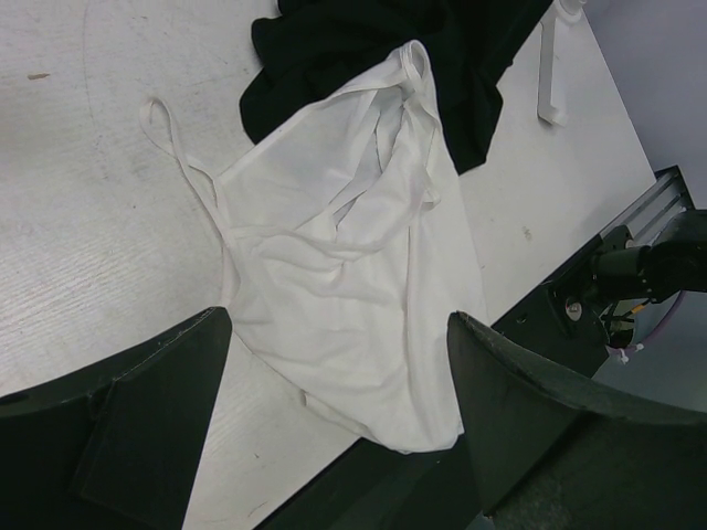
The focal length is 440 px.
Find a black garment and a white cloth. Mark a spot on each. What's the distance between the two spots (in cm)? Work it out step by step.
Black garment: at (323, 43), depth ≈ 35.2 cm
White cloth: at (339, 218), depth ≈ 37.8 cm
Difference across the image ≈ 14.0 cm
Depth difference = 37.8 - 35.2 = 2.6 cm
Distance = √(difference across the image² + depth difference²) = √(14.0² + 2.6²) = 14.2 cm
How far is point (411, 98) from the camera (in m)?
0.38
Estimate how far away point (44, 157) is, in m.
0.28
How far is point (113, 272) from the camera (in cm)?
29.0
